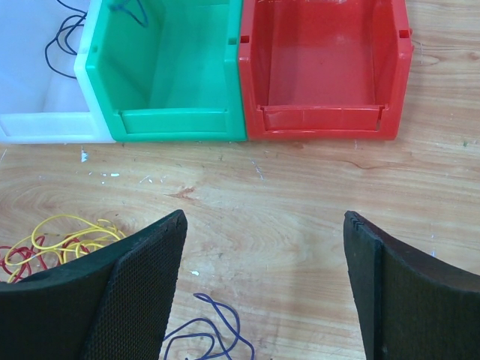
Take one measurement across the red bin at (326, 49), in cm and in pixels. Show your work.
Real size ≈ 12.0 cm
Edge pixels: (239, 69), (409, 69)
Size in the image = 409 - 239 = 170 px
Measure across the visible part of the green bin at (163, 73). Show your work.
Real size ≈ 12.0 cm
Edge pixels: (86, 71), (238, 70)
Size in the image = √((238 - 86)² + (71 - 70)²) = 152 px
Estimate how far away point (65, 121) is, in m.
0.282
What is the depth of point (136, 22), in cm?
29.8
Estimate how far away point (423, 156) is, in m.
0.275
